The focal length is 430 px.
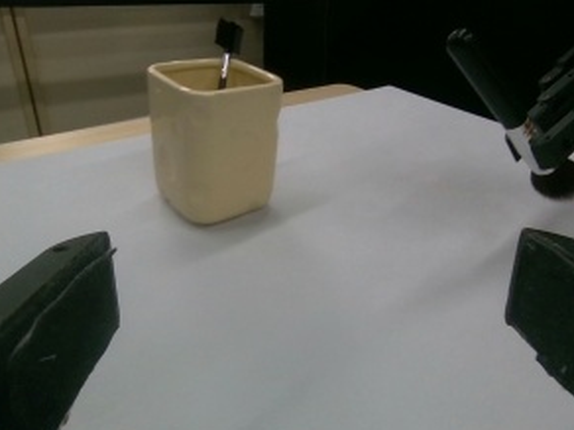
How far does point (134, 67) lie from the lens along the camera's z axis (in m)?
1.54

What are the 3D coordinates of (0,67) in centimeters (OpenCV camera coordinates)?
(-85.8, -44.3, 124.1)

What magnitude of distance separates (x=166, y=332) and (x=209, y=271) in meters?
0.06

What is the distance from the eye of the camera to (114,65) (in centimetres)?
148.3

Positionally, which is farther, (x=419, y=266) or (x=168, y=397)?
(x=419, y=266)

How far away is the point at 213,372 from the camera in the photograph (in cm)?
22.4

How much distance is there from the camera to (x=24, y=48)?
1.26 m

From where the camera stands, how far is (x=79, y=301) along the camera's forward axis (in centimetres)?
7.5

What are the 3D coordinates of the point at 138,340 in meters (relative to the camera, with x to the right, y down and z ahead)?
(-0.084, 0.071, 0.235)

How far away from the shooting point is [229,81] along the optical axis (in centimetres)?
35.9

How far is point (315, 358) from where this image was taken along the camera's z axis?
239 millimetres

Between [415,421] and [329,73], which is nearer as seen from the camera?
[415,421]

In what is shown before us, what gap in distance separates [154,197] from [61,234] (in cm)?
8.2

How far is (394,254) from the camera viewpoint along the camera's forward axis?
0.33 meters

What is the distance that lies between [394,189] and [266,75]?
174 millimetres

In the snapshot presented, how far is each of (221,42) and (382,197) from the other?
0.652ft

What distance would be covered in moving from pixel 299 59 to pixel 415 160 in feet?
3.81

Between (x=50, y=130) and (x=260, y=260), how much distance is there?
1411 mm

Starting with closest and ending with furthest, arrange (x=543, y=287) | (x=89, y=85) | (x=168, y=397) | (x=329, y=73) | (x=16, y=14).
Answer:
1. (x=543, y=287)
2. (x=168, y=397)
3. (x=16, y=14)
4. (x=89, y=85)
5. (x=329, y=73)

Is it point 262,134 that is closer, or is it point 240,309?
point 240,309

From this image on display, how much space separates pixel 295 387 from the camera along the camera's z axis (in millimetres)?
221

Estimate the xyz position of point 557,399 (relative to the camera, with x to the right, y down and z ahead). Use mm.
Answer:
(145, 99, 232)

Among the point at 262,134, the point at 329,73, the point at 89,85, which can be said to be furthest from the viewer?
the point at 329,73
